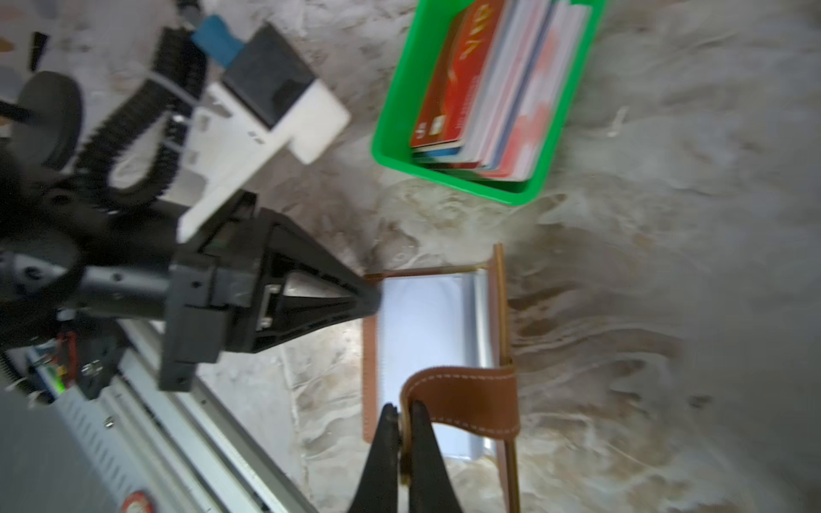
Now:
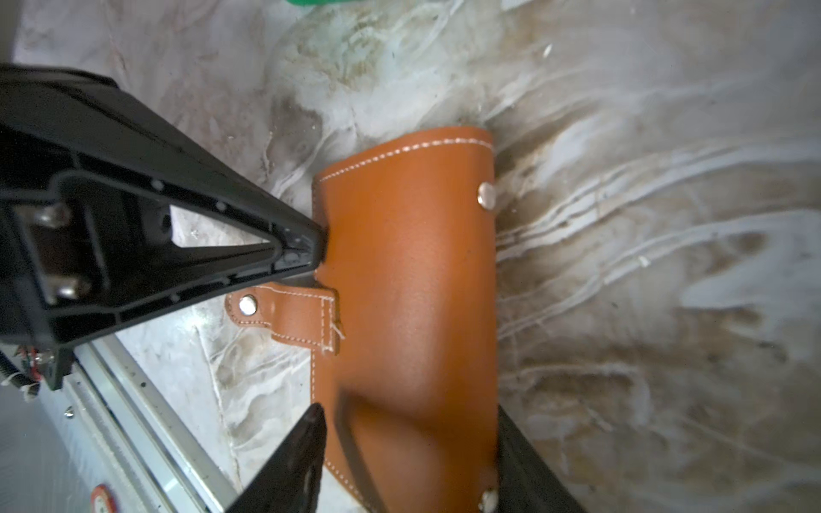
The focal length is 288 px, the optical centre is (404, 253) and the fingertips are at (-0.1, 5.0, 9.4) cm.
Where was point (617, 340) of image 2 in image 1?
[581, 402]
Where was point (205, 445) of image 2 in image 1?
[273, 455]
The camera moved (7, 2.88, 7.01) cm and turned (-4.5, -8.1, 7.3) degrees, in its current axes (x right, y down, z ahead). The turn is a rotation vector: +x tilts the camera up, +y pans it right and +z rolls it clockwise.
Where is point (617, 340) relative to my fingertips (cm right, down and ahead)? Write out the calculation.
In image 1: (581, 402)
Lens distortion: small
Without the rotation = (581, 402) rotated by (4.5, 8.1, -7.3) degrees = (653, 361)
Parallax in x = 653 - 617 = 36 px
Pixels from centre = 653 - 404 = 249 px
Depth = (focal length × move right - pixels from centre × move ahead) / parallax = (288 × 7 - 249 × 7.01) / 36 = (2016 - 1745.49) / 36 = 270.51 / 36 = 7.5 cm
Right of the camera ≈ 5.6 cm
Down from the camera ≈ 2.1 cm
From the fingertips = (right, down, depth) - fingertips = (5.6, 2.1, 7.5) - (-0.1, 5.0, 9.4) = (5.7, -2.9, -1.9) cm
Would closing now pinch that exact spot? no
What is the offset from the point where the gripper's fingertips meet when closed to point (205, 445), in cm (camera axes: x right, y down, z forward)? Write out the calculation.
In image 1: (273, 455)
Lens distortion: small
Without the rotation = (273, 455) rotated by (4.5, 8.1, -7.3) degrees = (347, 426)
Parallax in x = 347 - 205 = 142 px
Pixels from centre = 347 - 404 = -57 px
Depth = (focal length × move right - pixels from centre × move ahead) / parallax = (288 × 7 - (-57) × 7.01) / 142 = (2016 - (-399.57)) / 142 = 2415.57 / 142 = 17.0 cm
Right of the camera ≈ -11.8 cm
Down from the camera ≈ 10.6 cm
From the fingertips = (right, down, depth) - fingertips = (-11.8, 10.6, 17.0) - (-0.1, 5.0, 9.4) = (-11.7, 5.6, 7.6) cm
Would closing now pinch that exact spot? no
